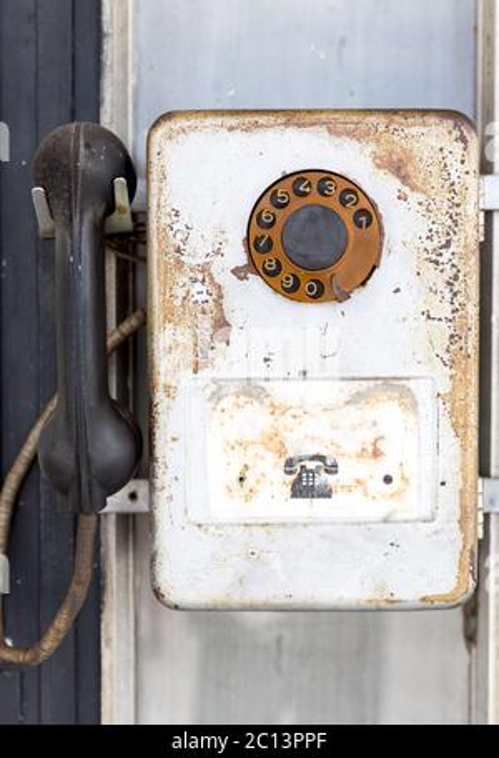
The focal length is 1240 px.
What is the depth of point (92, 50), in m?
0.846
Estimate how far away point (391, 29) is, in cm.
84.6
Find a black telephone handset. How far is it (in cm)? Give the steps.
Location: (82, 369)
Opposite edges: (79, 123), (88, 512)
Size in the image = √((88 − 79)² + (512 − 123)²) = 389 px
Actual size ≈ 22.5 cm
Depth = focal length × actual size / size in the image = 1240 × 22.5 / 389 = 71.7 cm
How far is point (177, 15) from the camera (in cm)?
84.7
